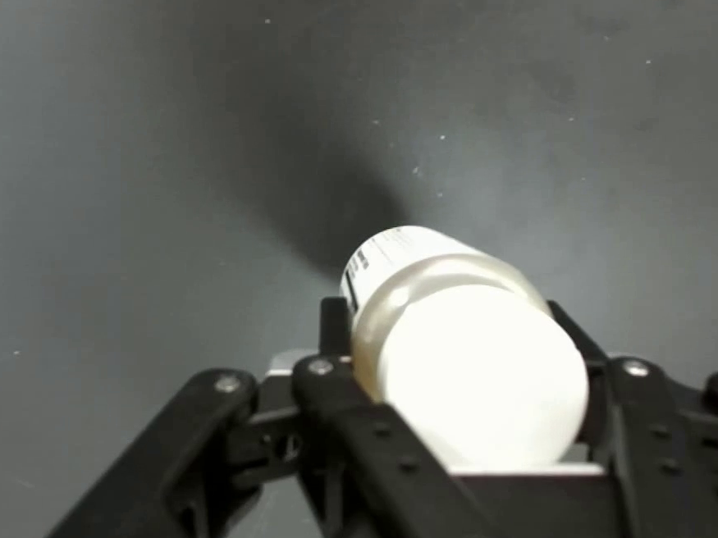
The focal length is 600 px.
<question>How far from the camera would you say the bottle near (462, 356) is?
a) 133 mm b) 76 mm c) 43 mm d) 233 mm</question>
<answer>a</answer>
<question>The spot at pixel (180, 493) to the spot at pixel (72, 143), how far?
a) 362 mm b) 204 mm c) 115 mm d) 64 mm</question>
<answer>b</answer>
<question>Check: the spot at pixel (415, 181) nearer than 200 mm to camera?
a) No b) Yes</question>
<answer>a</answer>
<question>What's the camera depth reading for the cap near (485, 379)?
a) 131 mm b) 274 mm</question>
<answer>a</answer>
